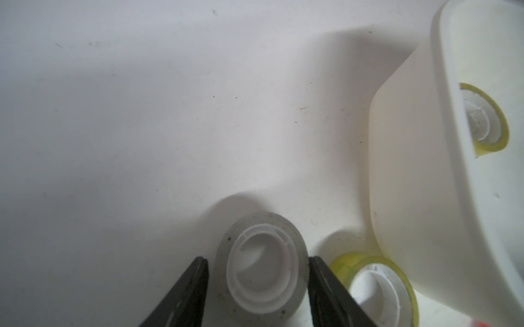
Must the end effector translate rightward to align with the yellow tape roll near column 397, row 314?
A) Yes
B) No
=> A) Yes
In the wrist cam view, is the yellow tape roll near column 397, row 314 up or down from where the gripper points, and by how much?
A) up: 2.3cm
B) down: 2.3cm
=> B) down: 2.3cm
